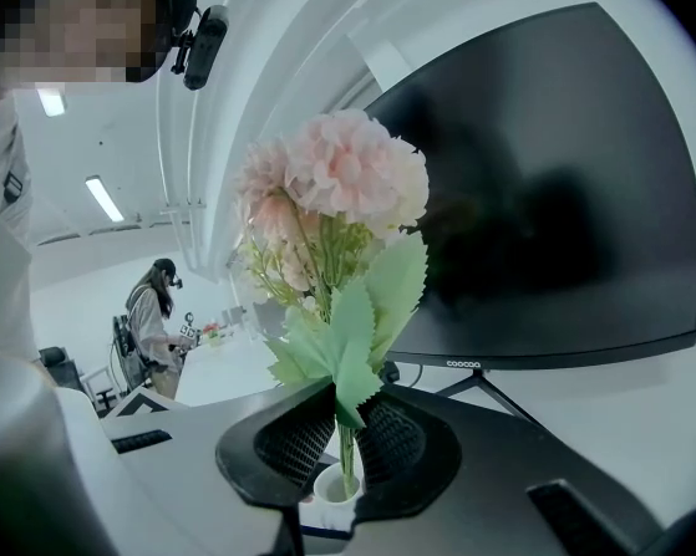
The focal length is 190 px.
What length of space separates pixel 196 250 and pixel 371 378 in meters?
3.130

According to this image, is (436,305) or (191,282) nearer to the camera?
(436,305)

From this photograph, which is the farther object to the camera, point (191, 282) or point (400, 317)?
point (191, 282)

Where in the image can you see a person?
(153, 326)

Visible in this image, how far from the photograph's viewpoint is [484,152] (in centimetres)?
13.4

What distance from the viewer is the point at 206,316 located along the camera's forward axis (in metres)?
2.725

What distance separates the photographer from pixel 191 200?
1.250 meters

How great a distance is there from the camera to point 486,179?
14.2cm

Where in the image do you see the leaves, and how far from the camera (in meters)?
(349,338), 0.084 meters

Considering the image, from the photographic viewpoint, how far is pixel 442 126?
15.0 centimetres

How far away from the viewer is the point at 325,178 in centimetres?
8.7

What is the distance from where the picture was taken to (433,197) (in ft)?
0.594

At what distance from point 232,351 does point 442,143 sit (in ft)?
4.135

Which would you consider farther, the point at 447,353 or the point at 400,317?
the point at 447,353

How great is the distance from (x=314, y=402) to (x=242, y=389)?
1.926ft

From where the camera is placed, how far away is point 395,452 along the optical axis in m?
0.062

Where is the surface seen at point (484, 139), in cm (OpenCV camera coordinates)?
(12.7, -12.8, 13.0)

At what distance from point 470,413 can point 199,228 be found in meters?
2.695

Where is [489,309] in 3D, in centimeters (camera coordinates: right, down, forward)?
(15.0, 3.2, 17.1)
